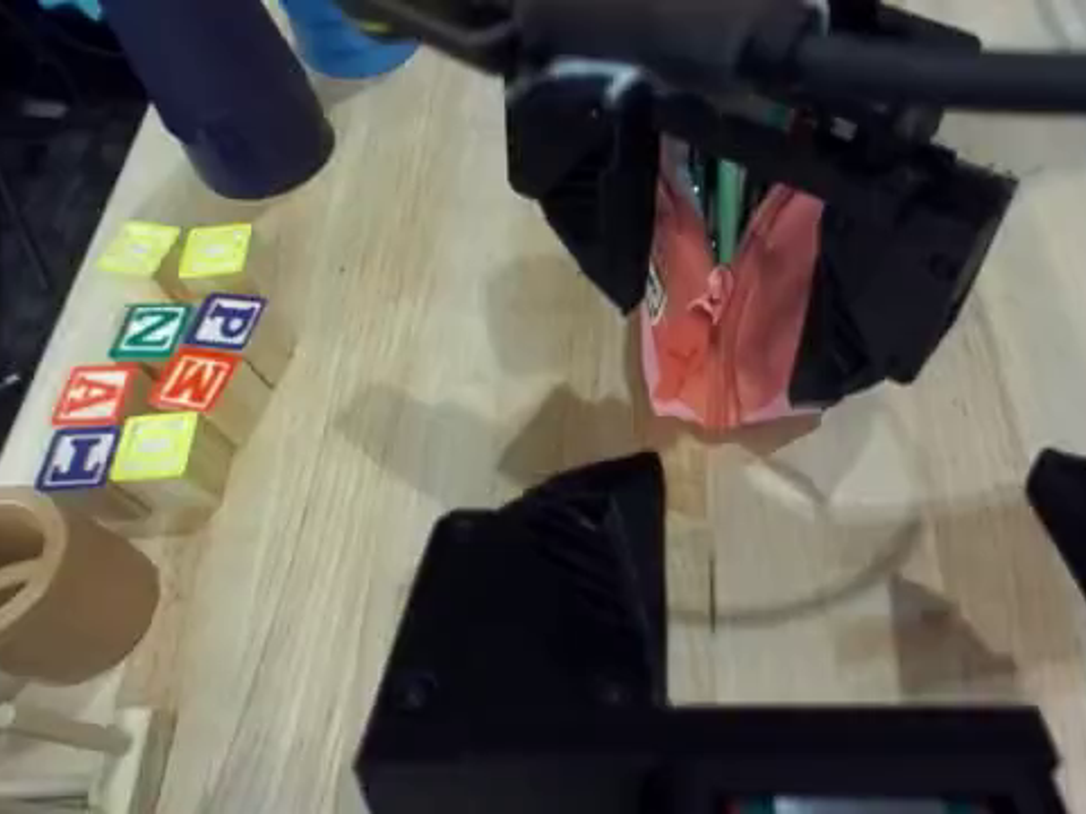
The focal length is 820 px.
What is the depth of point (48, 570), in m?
0.280
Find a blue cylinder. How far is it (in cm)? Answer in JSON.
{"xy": [338, 48], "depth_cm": 47.5}
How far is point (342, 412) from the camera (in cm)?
37.3
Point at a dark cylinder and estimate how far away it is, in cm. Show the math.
Position in the image: (222, 75)
Endpoints: (162, 114), (287, 46)
Size in the image = √((287 - 162)² + (114 - 46)²) = 142 px
Real size ≈ 6.9 cm
Depth = focal length × real size / size in the image = 820 × 6.9 / 142 = 39.8 cm
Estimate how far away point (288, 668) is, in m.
0.316
